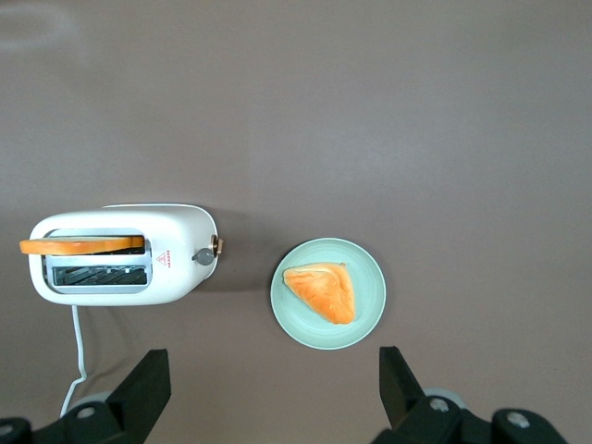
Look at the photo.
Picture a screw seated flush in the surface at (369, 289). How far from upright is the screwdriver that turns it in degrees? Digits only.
7
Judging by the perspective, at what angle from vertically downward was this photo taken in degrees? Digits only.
5
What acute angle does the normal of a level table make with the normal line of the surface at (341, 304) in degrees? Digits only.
26
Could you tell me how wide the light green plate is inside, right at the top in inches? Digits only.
7.4
